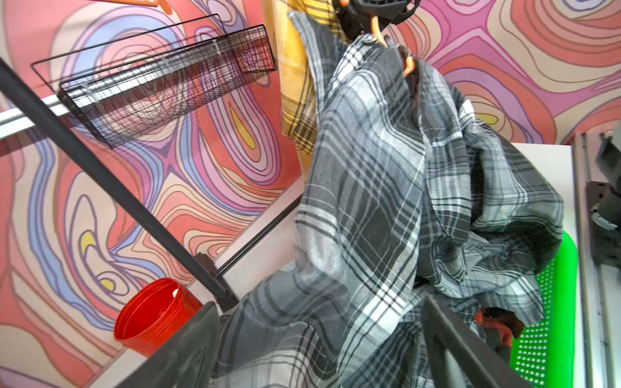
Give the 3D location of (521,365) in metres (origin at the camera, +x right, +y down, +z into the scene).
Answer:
(0.254, 0.198, 0.262)

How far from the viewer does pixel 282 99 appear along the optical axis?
0.326 meters

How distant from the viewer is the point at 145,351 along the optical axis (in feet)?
1.158

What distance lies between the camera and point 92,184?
45.2 centimetres

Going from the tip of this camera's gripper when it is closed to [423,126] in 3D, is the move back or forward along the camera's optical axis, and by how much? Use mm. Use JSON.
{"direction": "forward", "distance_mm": 134}

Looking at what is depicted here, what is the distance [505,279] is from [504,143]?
6.45 inches

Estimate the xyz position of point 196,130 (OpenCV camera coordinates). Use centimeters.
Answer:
(-31.0, -15.4, 58.3)

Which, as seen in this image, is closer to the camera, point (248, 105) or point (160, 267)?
point (160, 267)

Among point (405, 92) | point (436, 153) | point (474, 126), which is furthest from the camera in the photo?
point (474, 126)

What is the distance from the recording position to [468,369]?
62 millimetres

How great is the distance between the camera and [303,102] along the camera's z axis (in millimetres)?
319

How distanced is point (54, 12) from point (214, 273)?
0.555m

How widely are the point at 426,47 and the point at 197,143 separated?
2.367 ft

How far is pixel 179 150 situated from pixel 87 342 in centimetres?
44.6

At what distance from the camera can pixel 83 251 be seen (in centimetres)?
45.5

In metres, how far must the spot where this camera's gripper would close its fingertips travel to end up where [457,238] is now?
0.217

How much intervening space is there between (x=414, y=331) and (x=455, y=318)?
23.2 cm

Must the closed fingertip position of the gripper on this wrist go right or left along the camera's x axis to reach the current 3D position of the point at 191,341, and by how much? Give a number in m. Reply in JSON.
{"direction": "left", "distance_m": 0.040}

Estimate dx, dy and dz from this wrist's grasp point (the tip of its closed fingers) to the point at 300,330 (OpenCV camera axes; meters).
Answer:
(-0.007, 0.029, 0.037)

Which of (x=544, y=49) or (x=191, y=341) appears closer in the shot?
(x=191, y=341)

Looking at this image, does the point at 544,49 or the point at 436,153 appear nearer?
the point at 436,153

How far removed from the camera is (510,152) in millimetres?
274

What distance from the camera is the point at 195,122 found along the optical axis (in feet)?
1.898

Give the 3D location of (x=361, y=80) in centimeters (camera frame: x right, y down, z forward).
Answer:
(4.3, -9.1, 18.9)

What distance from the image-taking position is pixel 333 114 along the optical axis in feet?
0.560

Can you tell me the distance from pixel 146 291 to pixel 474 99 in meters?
0.951

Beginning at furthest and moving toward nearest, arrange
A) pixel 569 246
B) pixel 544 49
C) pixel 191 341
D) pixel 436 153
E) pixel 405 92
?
pixel 544 49 → pixel 569 246 → pixel 436 153 → pixel 405 92 → pixel 191 341
